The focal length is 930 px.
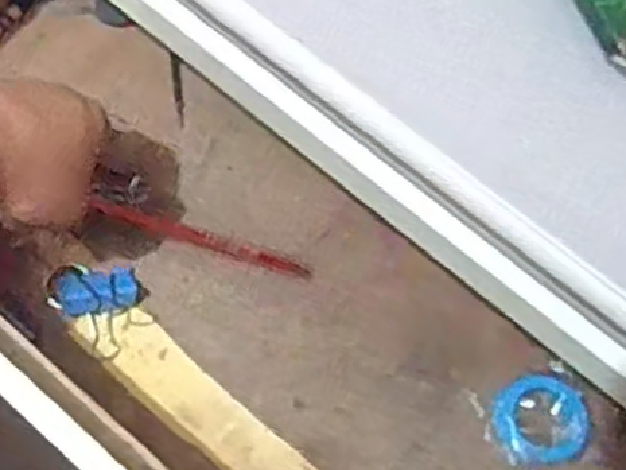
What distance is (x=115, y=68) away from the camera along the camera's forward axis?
0.552 metres

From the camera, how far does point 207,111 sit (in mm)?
553

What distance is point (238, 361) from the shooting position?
53.1cm

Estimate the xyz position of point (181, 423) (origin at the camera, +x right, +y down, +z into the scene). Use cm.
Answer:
(-7.5, 10.3, 51.0)

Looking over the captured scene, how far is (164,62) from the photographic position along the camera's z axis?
1.837ft

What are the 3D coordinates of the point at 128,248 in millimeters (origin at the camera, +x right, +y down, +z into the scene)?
(-108, 8, 524)

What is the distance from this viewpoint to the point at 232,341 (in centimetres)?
53.2

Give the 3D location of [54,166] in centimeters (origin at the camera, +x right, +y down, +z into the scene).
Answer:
(-12.3, -3.2, 42.2)

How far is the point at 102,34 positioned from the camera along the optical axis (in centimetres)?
55.9

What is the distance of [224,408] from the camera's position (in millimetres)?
514

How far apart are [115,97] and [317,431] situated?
0.742 ft

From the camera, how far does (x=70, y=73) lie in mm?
543

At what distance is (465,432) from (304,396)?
8.9 cm

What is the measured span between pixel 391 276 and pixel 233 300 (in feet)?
0.300

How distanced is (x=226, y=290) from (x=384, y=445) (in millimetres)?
121

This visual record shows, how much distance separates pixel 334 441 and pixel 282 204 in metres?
0.137

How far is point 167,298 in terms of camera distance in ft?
1.715

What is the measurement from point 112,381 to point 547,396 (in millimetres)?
236
